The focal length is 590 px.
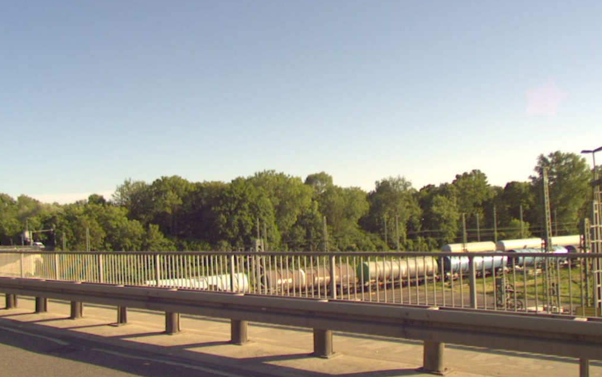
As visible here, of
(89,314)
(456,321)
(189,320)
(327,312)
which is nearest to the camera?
(456,321)

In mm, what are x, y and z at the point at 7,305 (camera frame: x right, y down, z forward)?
(-6019, 2316, 11551)

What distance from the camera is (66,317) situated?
32.4 ft

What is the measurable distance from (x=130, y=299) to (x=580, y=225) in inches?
1436

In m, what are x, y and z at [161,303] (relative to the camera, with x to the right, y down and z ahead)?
(-1.93, 1.55, 7.98)

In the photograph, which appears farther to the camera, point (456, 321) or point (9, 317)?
point (9, 317)

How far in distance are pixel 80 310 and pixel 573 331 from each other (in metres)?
7.82

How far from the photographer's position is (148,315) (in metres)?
9.94

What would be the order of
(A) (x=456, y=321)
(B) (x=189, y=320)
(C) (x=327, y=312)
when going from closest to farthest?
(A) (x=456, y=321)
(C) (x=327, y=312)
(B) (x=189, y=320)

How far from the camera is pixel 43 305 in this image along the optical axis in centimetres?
1081

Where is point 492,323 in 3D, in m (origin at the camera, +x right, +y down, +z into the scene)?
(1.68, 1.17, 5.41)

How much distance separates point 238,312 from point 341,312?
1.43m

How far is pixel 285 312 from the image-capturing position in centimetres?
669

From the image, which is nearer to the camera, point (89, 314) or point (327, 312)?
point (327, 312)

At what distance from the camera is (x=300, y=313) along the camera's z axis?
659cm

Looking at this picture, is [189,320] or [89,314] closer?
[189,320]

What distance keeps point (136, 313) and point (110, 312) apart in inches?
23.1

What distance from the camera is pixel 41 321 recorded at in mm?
9744

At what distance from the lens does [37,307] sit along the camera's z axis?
11.6 m

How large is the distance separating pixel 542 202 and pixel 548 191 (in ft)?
3.58

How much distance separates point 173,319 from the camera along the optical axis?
9430 mm

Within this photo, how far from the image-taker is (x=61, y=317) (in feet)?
33.1

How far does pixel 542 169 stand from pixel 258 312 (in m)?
58.3
